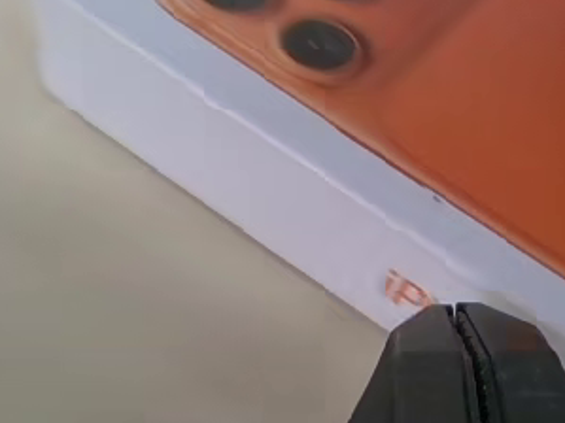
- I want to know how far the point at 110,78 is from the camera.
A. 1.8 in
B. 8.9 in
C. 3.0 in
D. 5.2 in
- D
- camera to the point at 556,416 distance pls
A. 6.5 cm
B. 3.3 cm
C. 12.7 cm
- A
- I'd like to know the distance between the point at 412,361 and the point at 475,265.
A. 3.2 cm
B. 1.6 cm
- A
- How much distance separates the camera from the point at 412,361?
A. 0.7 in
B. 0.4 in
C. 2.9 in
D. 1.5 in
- C
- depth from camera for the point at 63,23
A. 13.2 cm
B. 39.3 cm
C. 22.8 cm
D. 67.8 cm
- A
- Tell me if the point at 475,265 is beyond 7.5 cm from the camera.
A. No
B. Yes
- B
